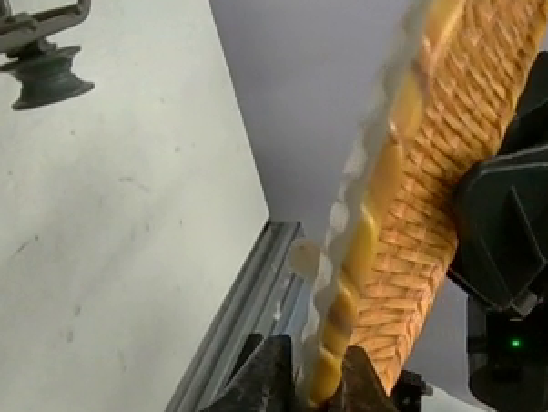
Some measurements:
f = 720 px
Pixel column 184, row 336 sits 517 mm from the camera.
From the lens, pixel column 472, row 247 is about 245 mm away.
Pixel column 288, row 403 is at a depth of 113 mm.
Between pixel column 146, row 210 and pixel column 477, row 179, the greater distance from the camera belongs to pixel column 146, row 210.
